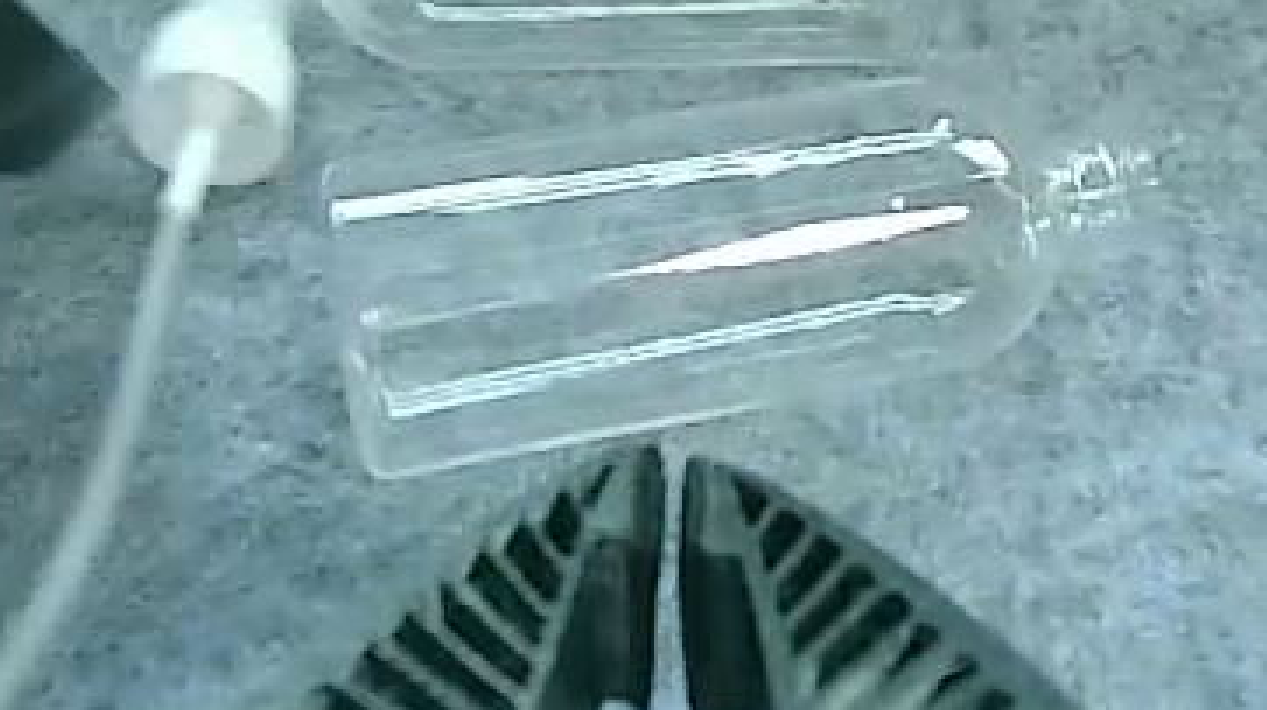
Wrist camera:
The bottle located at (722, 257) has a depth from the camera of 23.8 centimeters.
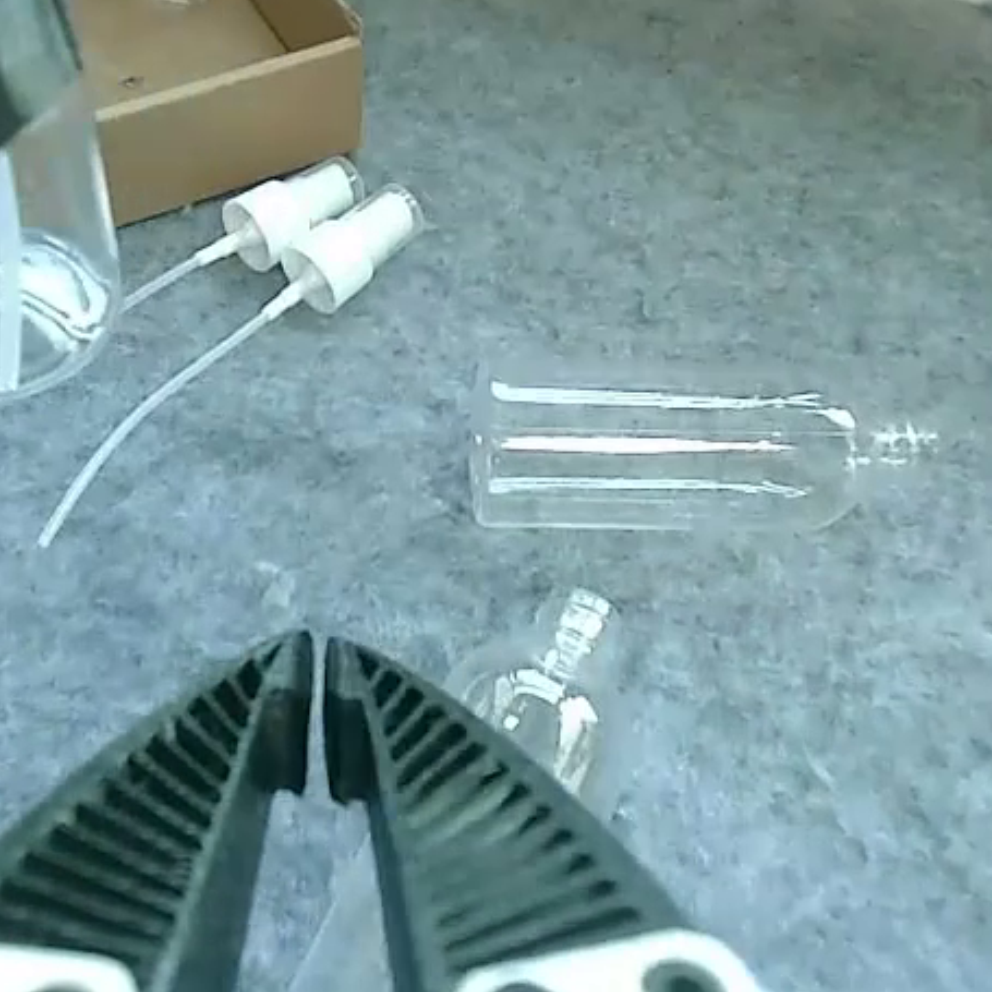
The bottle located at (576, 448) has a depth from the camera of 26.6 centimeters.
